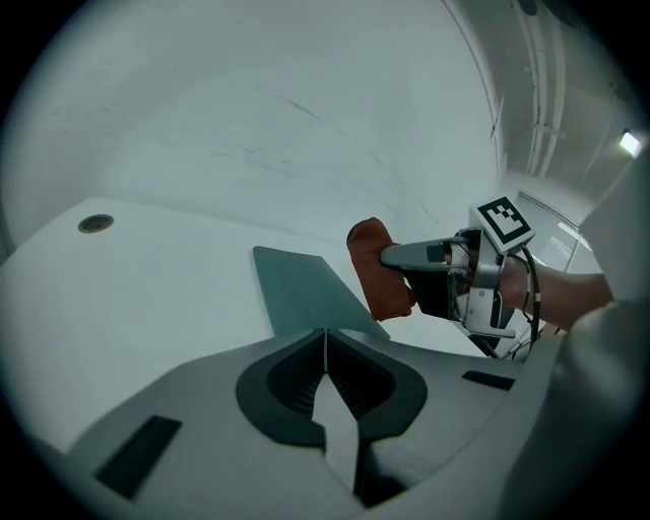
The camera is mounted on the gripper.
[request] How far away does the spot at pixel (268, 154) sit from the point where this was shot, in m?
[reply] The camera is 0.304 meters from the spot at pixel (268, 154).
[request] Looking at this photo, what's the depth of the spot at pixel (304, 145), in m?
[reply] Estimated at 0.328 meters.
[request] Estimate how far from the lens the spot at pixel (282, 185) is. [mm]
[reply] About 359 millimeters.
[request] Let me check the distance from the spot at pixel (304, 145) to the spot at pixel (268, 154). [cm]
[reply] They're about 9.1 centimeters apart.
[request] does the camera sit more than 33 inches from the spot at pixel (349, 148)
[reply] no
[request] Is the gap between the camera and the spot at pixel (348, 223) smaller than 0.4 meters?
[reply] no
